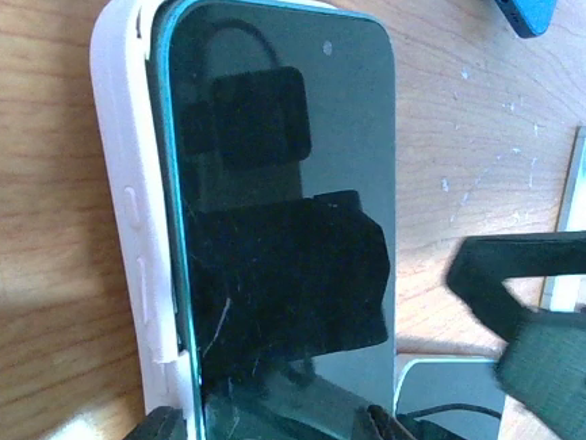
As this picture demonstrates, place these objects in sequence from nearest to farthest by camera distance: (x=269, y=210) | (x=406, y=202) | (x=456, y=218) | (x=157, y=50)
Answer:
(x=157, y=50) < (x=269, y=210) < (x=406, y=202) < (x=456, y=218)

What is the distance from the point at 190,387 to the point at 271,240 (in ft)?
0.106

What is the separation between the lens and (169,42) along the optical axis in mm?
85

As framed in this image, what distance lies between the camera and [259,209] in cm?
10.3

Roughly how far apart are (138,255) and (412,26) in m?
0.136

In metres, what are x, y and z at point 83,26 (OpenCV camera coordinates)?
(-0.036, -0.033, 0.091)

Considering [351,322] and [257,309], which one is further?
[351,322]

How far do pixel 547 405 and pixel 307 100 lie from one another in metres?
0.075

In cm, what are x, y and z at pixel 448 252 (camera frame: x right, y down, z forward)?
(6.5, 1.4, 22.7)

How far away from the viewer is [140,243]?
3.44 inches

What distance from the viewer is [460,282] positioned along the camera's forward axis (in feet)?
0.472

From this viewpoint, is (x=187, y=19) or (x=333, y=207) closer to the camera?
(x=187, y=19)

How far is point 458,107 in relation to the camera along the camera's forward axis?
8.66 inches

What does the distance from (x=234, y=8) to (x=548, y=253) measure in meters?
0.100

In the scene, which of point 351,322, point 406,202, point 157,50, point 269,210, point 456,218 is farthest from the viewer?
point 456,218

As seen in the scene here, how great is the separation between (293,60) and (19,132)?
2.07 inches

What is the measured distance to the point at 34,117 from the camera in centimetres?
8.5

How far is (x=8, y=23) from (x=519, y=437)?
14.89 inches

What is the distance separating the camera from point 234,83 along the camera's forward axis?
96mm

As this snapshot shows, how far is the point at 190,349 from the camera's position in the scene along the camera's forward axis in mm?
92

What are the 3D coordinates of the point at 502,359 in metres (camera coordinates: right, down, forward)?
(0.040, 0.027, 0.102)

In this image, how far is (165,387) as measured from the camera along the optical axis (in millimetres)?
92
